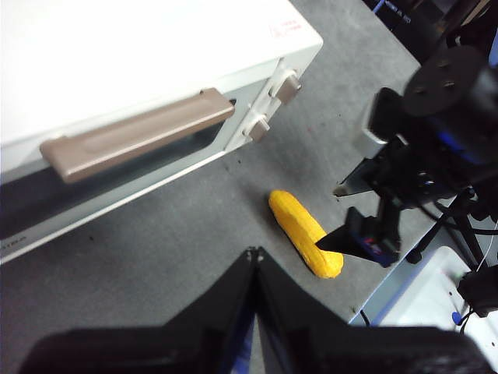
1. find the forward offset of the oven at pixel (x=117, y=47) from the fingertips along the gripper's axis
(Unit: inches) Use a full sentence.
Counting only the direction the gripper points, the oven at pixel (x=117, y=47) is ahead of the jaw tips by 6.3 in.
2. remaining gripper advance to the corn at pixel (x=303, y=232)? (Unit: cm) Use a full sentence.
Depth-wise, along the approach, the corn at pixel (x=303, y=232) lies in front of the fingers by 29.4 cm.
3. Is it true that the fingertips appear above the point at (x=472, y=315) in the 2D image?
Yes.
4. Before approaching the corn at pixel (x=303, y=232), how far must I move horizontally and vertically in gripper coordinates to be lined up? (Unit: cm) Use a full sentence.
The in-plane displacement from the gripper axis to the corn at pixel (x=303, y=232) amounts to 6.1 cm to the right and 13.9 cm down.
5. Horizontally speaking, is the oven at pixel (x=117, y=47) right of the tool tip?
No
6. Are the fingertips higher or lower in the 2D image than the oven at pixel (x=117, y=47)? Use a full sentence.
The fingertips are lower in the 2D image.
